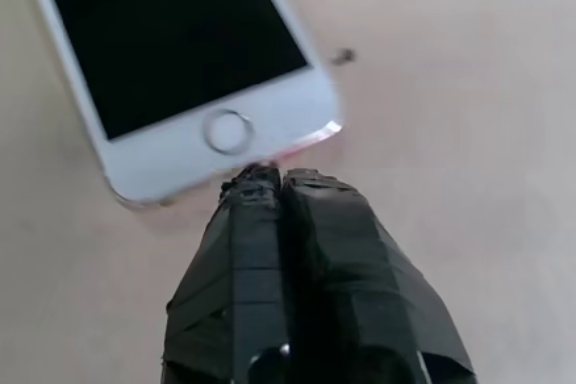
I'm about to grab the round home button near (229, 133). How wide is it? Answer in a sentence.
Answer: To grasp the round home button near (229, 133), the gripper must open about 1.2 cm.
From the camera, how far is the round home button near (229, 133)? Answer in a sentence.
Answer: Relative to the camera, the round home button near (229, 133) sits at a depth of 12.8 cm.
